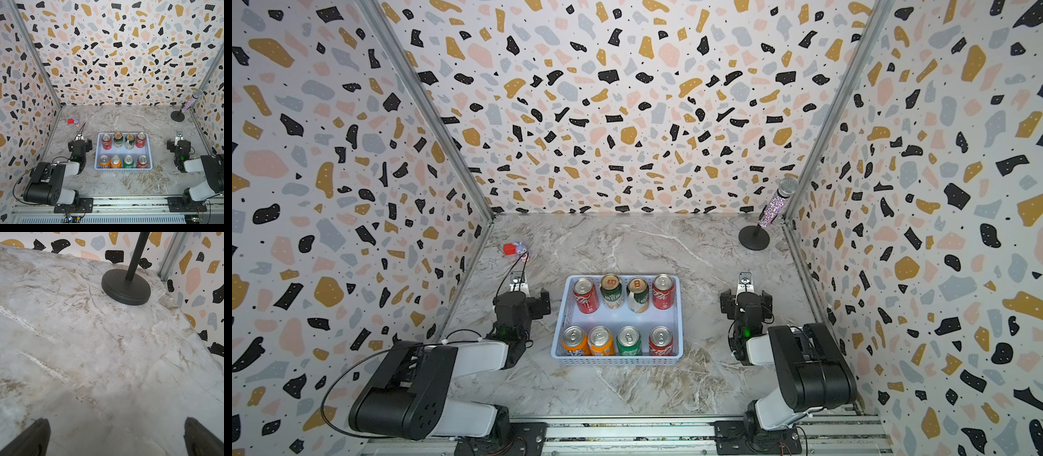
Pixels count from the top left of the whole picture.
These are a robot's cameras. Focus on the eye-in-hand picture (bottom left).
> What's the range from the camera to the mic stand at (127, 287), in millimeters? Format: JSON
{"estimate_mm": 296}
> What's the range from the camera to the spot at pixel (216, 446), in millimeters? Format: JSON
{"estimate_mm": 66}
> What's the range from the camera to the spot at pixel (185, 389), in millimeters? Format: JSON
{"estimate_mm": 196}
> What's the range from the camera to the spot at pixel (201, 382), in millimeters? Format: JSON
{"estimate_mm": 209}
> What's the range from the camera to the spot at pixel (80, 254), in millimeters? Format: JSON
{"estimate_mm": 390}
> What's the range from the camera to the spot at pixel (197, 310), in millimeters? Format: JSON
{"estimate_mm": 359}
